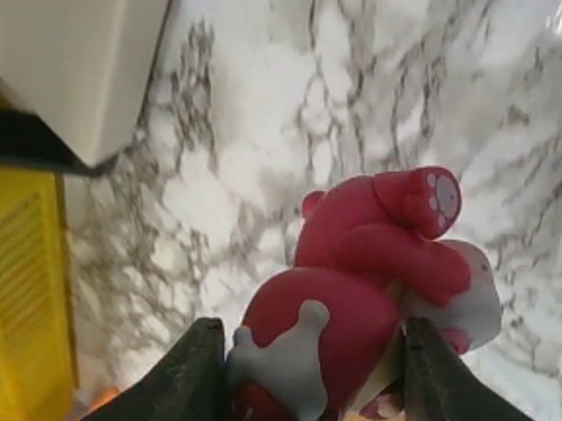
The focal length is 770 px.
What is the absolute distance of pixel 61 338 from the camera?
0.58m

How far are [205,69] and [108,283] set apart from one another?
243mm

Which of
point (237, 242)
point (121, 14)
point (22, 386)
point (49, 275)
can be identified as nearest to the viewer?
point (121, 14)

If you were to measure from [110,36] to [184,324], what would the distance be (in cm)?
22.9

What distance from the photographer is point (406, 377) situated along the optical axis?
13.1 cm

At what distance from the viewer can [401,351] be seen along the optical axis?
143 millimetres

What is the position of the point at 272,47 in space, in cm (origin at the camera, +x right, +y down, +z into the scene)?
(-0.2, -5.4, 26.0)

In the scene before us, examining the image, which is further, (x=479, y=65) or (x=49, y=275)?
(x=49, y=275)

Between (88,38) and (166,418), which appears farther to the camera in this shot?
(88,38)

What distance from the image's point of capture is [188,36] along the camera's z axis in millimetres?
287

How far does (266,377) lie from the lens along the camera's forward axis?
12.8 centimetres

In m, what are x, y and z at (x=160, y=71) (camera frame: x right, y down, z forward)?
(-0.047, -0.055, 0.312)

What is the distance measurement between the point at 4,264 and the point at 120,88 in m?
0.18

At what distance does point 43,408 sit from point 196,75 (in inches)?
17.33

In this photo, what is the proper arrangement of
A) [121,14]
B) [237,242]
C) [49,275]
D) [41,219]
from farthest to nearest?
1. [49,275]
2. [41,219]
3. [237,242]
4. [121,14]

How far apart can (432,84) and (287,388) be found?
124 millimetres

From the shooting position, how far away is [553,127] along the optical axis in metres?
0.20

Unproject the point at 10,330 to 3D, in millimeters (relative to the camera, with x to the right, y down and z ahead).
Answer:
(-167, 75, 490)

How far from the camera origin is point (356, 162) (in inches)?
10.49

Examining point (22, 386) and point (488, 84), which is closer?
point (488, 84)

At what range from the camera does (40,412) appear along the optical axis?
2.106ft

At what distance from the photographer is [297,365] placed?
0.421 ft

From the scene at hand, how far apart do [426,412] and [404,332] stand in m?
0.04
